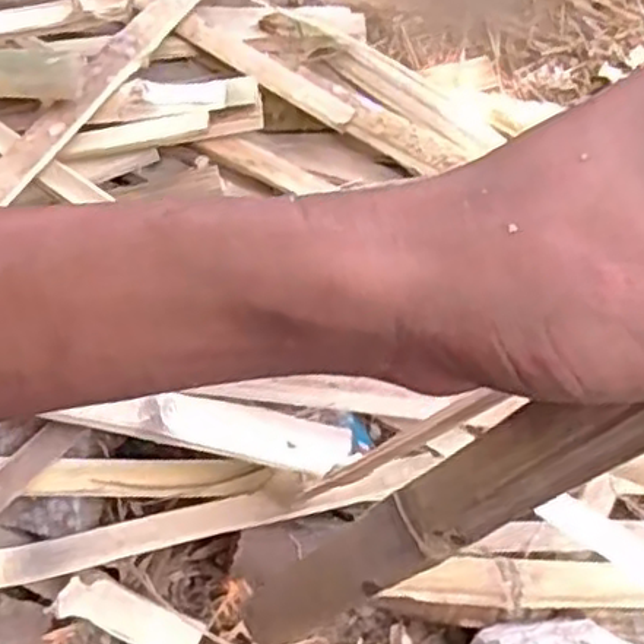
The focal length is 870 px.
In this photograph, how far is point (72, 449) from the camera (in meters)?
0.586

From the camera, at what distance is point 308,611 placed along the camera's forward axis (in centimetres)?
45.2

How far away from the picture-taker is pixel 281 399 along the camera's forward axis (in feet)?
1.811

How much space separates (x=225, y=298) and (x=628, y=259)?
0.274 ft

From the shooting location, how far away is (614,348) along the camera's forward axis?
0.181m

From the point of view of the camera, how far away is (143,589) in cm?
59.6

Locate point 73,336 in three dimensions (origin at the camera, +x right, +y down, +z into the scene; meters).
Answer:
(-0.059, 0.003, 0.204)

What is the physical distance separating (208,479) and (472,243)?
1.464 ft

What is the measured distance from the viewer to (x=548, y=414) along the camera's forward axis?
0.957ft

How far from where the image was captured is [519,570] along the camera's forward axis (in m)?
0.597

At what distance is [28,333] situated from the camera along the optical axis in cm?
20.4

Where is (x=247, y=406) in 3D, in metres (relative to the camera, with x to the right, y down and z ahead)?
(-0.049, 0.052, 0.562)

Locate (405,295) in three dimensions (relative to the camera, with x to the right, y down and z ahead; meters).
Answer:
(0.017, -0.006, 0.187)

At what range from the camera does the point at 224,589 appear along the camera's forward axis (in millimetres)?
625

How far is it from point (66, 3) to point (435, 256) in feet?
1.484
